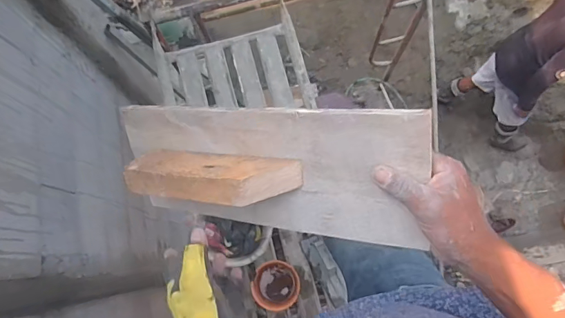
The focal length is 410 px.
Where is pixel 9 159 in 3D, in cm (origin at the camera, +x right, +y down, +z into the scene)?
(-64.8, 0.1, 97.2)

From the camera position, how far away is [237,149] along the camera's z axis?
0.471m

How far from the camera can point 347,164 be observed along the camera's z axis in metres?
0.421

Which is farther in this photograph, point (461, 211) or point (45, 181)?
point (45, 181)

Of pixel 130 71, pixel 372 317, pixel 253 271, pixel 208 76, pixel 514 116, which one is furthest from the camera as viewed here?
pixel 514 116

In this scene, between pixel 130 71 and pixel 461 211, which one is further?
pixel 130 71

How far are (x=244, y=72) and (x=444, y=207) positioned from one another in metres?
1.198

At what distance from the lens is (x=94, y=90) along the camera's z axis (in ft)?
4.991

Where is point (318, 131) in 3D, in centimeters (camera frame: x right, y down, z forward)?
(3.7, -2.8, 41.4)

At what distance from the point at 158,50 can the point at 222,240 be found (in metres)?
0.724

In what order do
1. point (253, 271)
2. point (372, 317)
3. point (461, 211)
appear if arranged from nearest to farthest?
1. point (461, 211)
2. point (372, 317)
3. point (253, 271)

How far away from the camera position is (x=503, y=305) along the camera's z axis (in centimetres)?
38.0

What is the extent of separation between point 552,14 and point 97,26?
6.664 feet

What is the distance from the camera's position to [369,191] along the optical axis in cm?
42.7

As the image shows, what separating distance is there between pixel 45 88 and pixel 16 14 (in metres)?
0.203

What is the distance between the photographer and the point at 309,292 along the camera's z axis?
4.374 feet

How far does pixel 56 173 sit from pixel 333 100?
187.9cm

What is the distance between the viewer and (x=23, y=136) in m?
1.026

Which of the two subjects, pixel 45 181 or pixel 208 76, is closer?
pixel 45 181

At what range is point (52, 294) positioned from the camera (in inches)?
42.99

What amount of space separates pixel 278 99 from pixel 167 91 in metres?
0.388

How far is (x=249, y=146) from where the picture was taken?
1.527 ft

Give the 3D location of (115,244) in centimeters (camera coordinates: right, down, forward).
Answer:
(-60.0, 30.5, 146.7)
